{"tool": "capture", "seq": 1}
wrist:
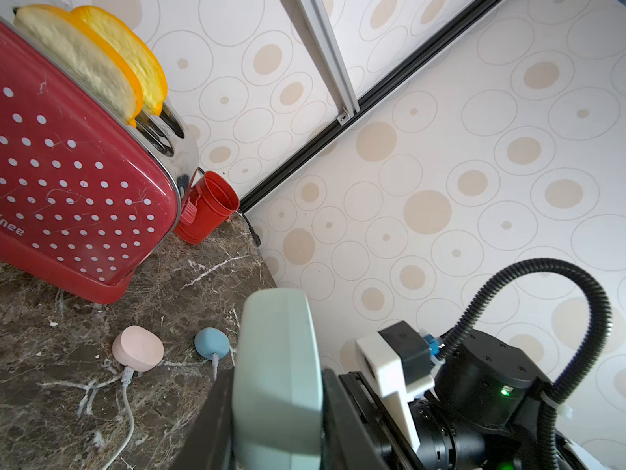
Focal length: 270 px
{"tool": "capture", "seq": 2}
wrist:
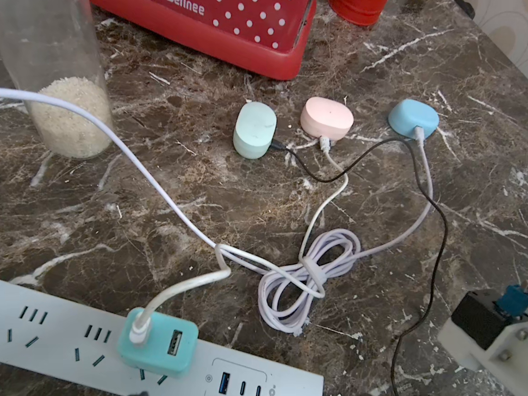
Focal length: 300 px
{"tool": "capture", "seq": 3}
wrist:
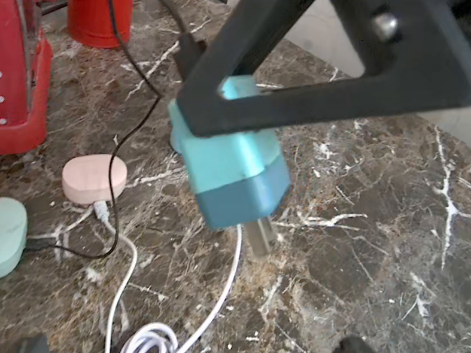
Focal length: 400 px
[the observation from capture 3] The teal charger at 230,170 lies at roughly 132 mm from the camera.
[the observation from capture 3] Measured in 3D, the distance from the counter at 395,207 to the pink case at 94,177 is 343 mm.
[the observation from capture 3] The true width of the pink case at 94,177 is 59 mm.
